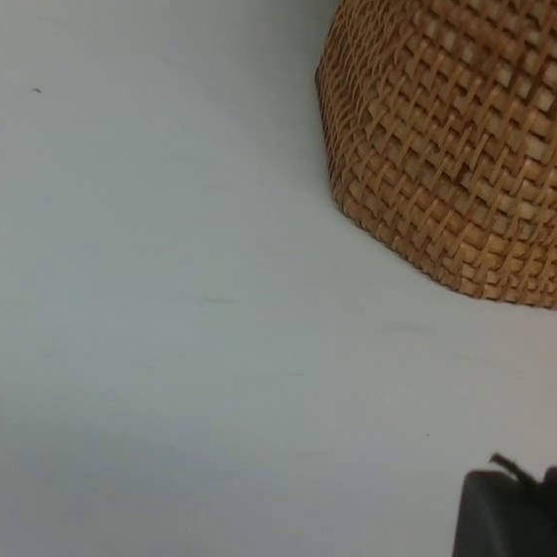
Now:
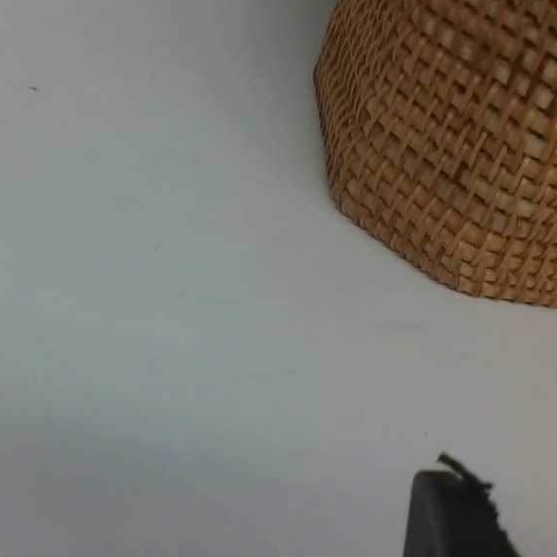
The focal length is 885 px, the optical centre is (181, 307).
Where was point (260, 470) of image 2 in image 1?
[262, 470]
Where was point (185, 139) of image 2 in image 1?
[187, 140]
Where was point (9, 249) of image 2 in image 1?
[12, 250]
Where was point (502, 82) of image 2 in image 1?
[503, 84]
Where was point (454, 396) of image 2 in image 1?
[455, 397]
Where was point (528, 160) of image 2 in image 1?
[529, 162]
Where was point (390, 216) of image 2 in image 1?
[392, 218]
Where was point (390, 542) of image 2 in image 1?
[391, 543]
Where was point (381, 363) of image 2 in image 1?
[383, 365]
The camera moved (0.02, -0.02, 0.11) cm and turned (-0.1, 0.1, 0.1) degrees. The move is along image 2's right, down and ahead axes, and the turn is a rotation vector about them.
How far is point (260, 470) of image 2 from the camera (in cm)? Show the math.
In image 1: (262, 470)
Lens distortion: small
Corrected for the turn = (262, 470) rotated by (0.1, -0.1, -0.1) degrees = (261, 468)
Disparity in y = 468 - 470 = -2 px, too small to triangulate
Depth by eye: about 24.9 cm
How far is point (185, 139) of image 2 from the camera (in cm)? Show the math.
In image 1: (187, 140)
Lens distortion: small
Corrected for the turn = (187, 140) rotated by (0.1, -0.1, -0.1) degrees = (185, 138)
Disparity in y = 138 - 139 = -1 px, too small to triangulate
Depth by eye: about 35.5 cm
